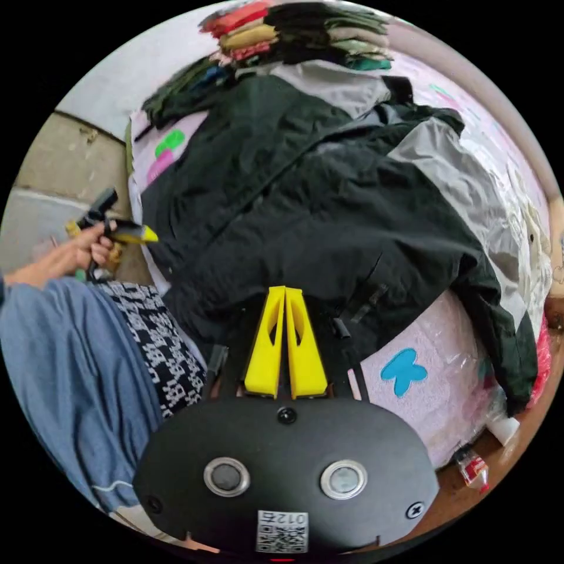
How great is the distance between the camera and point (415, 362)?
0.260m

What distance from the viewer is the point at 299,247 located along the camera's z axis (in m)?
0.283

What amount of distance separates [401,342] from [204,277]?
1.422 feet

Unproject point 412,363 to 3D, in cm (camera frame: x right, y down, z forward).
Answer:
(27.3, 16.2, 26.2)

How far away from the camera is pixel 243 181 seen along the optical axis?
1.137 feet

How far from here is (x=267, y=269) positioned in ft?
0.934

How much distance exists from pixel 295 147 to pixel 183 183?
31.9 centimetres

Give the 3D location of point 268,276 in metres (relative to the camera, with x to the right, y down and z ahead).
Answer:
(-0.026, -0.018, 0.281)

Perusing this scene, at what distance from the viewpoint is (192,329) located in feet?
1.123

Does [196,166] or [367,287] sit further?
[196,166]

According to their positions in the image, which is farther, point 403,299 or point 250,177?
point 250,177

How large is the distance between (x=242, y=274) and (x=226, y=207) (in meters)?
0.188

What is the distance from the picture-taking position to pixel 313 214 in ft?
1.020

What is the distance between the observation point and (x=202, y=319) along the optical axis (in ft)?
1.099

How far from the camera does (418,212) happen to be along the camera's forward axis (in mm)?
236

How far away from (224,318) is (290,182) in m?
0.324

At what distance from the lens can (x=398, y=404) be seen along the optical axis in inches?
10.19

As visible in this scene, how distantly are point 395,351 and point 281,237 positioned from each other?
1.070ft

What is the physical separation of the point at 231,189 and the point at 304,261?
0.271 metres

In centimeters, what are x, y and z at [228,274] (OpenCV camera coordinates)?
(-10.5, -2.4, 30.6)

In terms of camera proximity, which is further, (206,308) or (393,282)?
(206,308)
